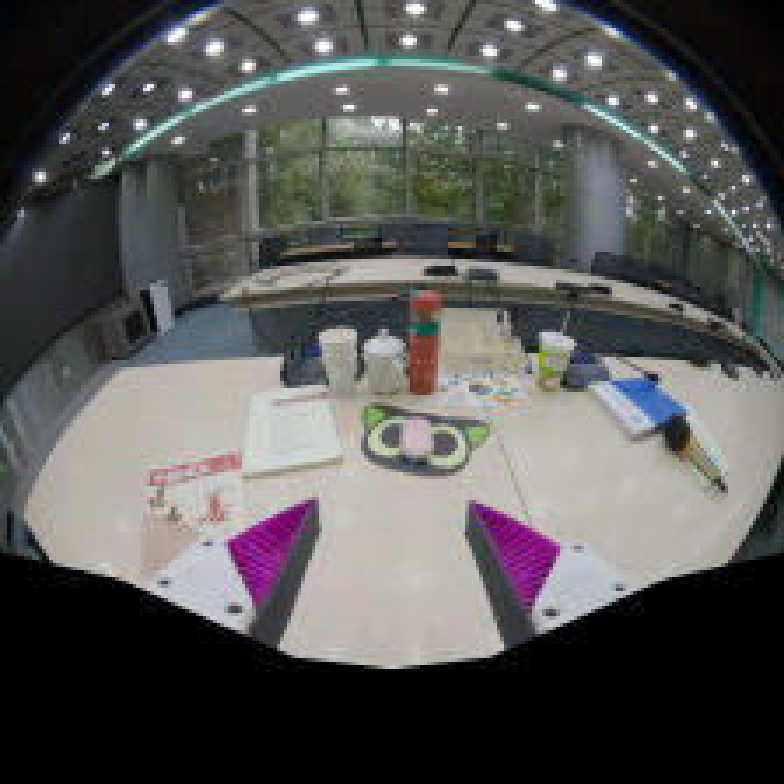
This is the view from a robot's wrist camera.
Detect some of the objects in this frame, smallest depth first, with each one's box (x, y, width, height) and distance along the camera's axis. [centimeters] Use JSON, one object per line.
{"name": "sticker sheet", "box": [144, 452, 101, 87], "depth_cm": 42.5}
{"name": "pink computer mouse", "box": [399, 416, 35, 46], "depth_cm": 52.3}
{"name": "cat face mouse pad", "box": [360, 402, 130, 78], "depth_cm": 55.6}
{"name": "blue and white book", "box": [588, 378, 98, 60], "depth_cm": 56.6}
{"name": "white paper booklet", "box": [242, 385, 101, 91], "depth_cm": 57.3}
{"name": "red bottle", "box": [410, 290, 31, 106], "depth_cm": 57.9}
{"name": "white cup", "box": [318, 326, 39, 34], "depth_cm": 59.8}
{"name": "white lidded mug", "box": [318, 326, 39, 73], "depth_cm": 59.8}
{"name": "white lidded mug", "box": [364, 329, 42, 63], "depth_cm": 62.1}
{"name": "white cup", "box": [322, 357, 35, 42], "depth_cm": 64.4}
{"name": "white cup", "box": [364, 354, 42, 38], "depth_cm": 64.6}
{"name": "sticker sheet", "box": [438, 374, 90, 32], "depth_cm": 69.4}
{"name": "beige box", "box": [438, 308, 90, 66], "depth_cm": 78.6}

